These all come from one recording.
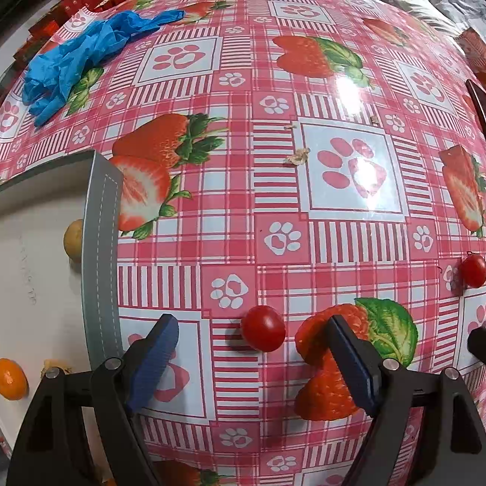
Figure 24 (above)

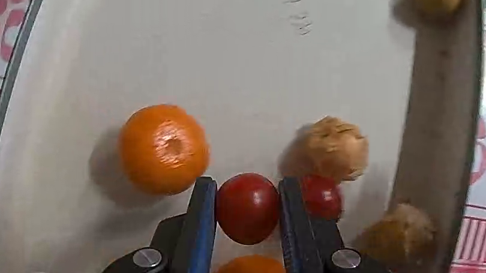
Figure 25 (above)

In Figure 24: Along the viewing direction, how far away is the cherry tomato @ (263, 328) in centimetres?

Estimated at 10.4cm.

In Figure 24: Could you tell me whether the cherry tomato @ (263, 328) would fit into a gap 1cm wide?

no

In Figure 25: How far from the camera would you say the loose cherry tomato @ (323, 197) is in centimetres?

I'd estimate 15.2cm.

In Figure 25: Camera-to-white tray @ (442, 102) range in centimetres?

17.9cm.

